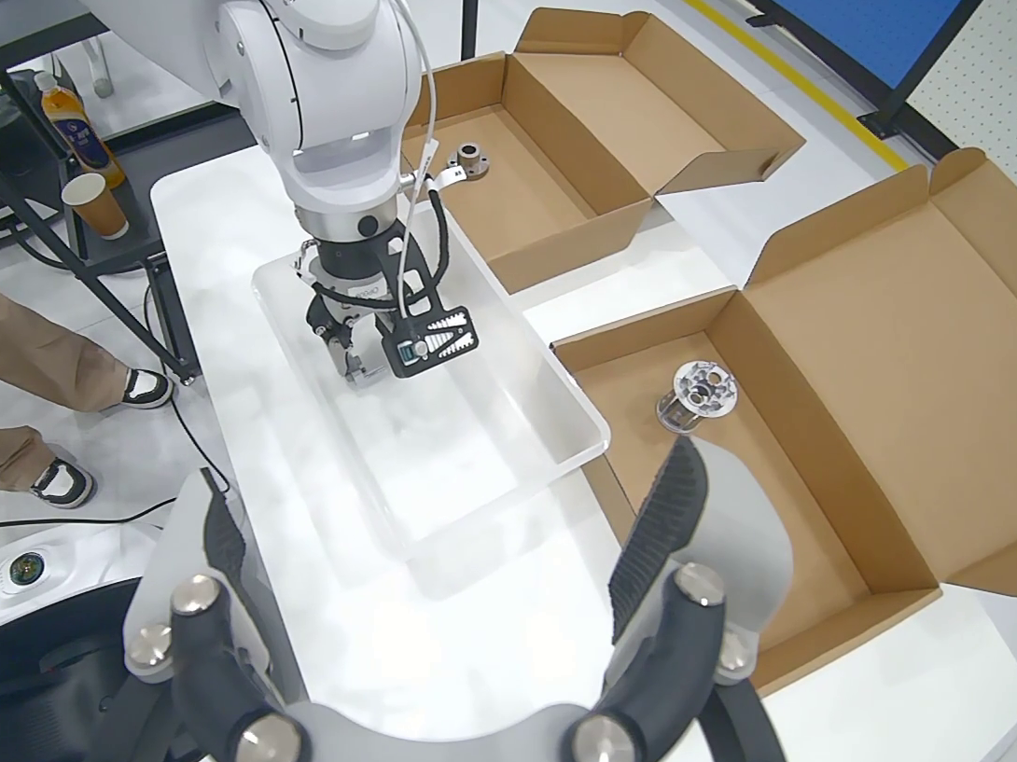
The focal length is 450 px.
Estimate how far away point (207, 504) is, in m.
0.098
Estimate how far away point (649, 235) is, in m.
0.555
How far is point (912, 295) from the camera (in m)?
0.377
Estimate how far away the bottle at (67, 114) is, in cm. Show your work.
Real span ≈ 22.6 cm
Endpoints: (36, 73), (119, 184)
Span in the image = √((119 - 36)² + (184 - 73)²) = 139 px
Distance = focal length · real span / span in the image = 450 · 22.6 / 139 = 73.2 cm
